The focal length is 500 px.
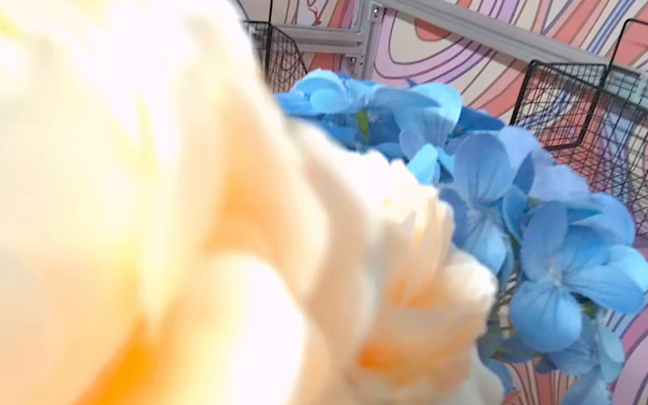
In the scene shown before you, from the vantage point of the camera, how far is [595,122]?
599 mm

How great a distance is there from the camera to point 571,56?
23.37 inches

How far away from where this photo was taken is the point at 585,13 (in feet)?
1.971

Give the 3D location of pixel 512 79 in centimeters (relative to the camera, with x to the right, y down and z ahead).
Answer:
(26.2, -15.6, 68.6)

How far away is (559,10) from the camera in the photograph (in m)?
0.626

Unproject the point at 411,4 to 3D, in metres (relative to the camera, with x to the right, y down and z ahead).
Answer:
(0.138, -0.283, 0.798)

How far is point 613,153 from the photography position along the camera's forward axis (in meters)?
0.583

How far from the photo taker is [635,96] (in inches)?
20.31

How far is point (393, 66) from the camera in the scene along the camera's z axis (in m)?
0.869

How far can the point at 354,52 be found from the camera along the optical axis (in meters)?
0.878

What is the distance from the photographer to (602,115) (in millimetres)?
592
